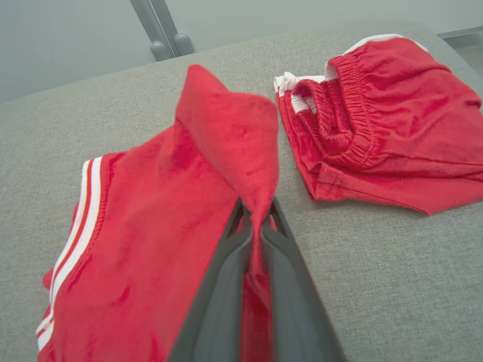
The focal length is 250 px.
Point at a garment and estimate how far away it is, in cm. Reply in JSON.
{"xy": [396, 146], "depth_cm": 17.7}
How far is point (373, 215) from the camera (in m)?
0.194
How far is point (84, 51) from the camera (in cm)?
58.7
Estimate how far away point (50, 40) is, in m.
0.552
